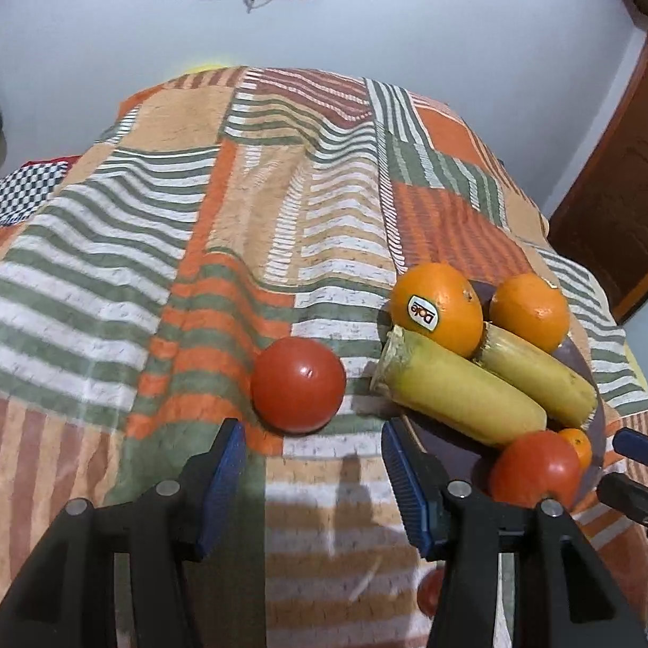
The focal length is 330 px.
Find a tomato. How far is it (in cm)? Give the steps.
Position in the image: (298, 382)
Endpoints: (286, 431), (309, 339)
Apparent size = √((309 - 286)² + (431 - 339)²) = 95 px
True size ≈ 4.6 cm
Distance from the camera = focal length · true size / apparent size = 330 · 4.6 / 95 = 16.0 cm
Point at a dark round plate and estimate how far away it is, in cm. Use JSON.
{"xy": [466, 459], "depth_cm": 15.9}
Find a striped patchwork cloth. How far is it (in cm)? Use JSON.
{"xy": [245, 209], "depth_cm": 23.3}
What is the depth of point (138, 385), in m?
0.152
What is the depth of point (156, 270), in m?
0.195
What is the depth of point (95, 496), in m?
0.116
